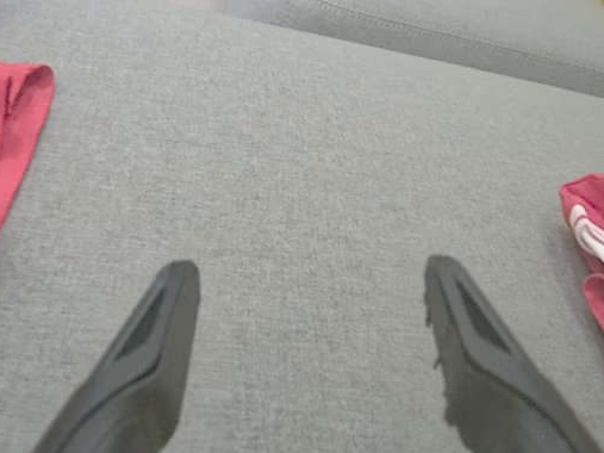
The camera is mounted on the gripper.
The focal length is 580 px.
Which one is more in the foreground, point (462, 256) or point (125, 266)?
point (125, 266)

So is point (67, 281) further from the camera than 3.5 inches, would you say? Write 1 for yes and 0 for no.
1

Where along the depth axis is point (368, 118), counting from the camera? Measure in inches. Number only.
13.2

